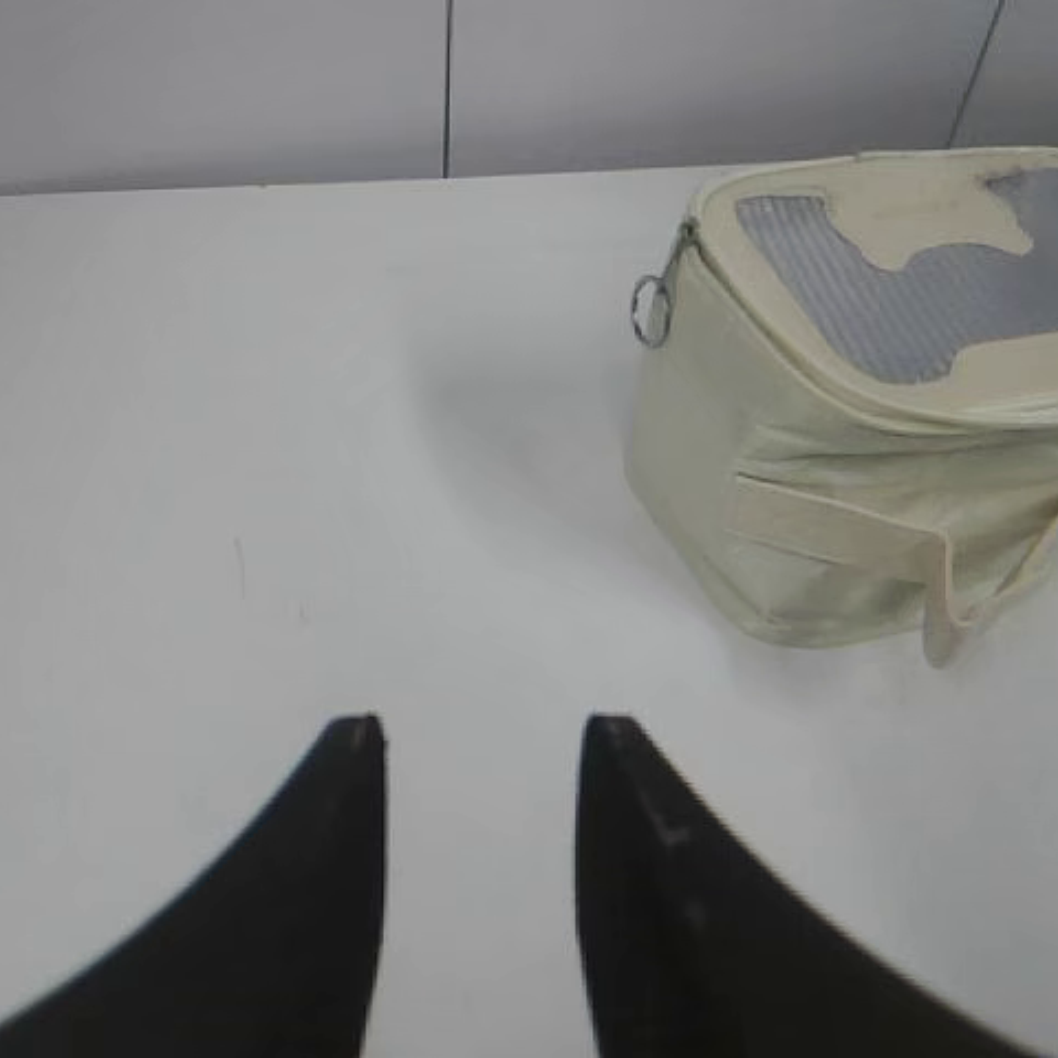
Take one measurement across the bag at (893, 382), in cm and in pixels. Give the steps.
Real size: about 18.7 cm
Edge pixels: (893, 155), (893, 631)
Apparent size = 631 - 155 = 476 px
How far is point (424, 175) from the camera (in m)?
0.716
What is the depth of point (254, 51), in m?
0.641
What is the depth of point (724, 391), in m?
0.395
